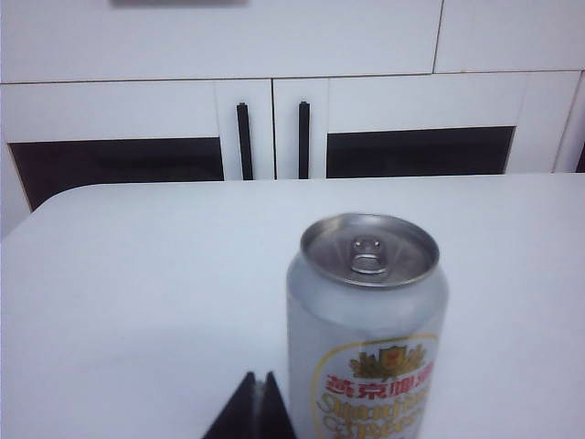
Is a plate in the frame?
no
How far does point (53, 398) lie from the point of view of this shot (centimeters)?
24.1
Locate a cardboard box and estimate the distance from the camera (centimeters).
cardboard box not visible
